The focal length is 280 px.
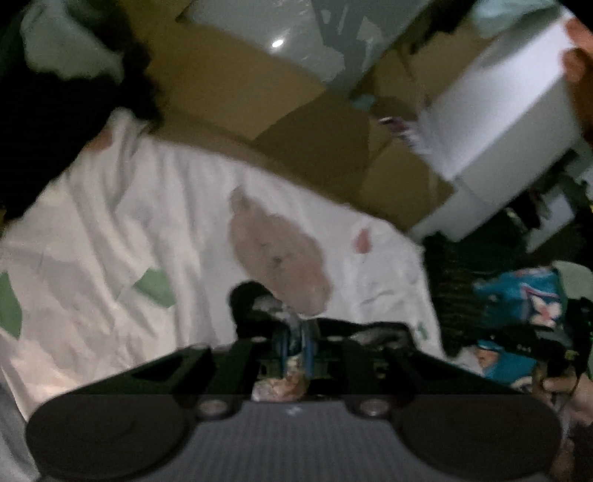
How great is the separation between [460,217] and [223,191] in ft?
2.127

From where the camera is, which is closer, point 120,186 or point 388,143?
point 120,186

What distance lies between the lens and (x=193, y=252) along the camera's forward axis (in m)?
0.348

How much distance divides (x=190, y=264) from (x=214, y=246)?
50 mm

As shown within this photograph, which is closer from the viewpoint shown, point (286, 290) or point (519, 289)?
point (286, 290)

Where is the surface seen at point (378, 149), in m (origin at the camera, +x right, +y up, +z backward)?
(0.197, 0.262, -0.588)

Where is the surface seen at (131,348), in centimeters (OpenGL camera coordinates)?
(-17.3, -9.3, -24.1)

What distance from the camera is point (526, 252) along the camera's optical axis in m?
0.816

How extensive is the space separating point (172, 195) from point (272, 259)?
0.601 ft

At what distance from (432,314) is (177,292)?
0.550 m

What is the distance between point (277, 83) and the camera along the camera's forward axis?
495mm

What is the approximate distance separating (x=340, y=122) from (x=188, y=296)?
48.4 cm

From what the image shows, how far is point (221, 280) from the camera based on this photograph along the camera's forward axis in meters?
0.351

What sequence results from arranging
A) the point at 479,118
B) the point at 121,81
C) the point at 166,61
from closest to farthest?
the point at 121,81 → the point at 166,61 → the point at 479,118

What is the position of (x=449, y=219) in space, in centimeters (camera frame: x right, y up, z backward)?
(44.7, 11.8, -69.7)

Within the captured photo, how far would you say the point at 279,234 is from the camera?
459 mm

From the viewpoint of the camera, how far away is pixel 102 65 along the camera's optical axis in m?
0.286

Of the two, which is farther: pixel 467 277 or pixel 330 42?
pixel 467 277

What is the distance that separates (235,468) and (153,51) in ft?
2.245

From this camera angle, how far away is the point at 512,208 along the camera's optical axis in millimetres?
859

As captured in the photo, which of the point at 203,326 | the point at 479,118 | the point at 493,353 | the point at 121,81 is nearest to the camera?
the point at 203,326

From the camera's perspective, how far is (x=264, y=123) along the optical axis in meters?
0.564

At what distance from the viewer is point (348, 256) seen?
0.535 m
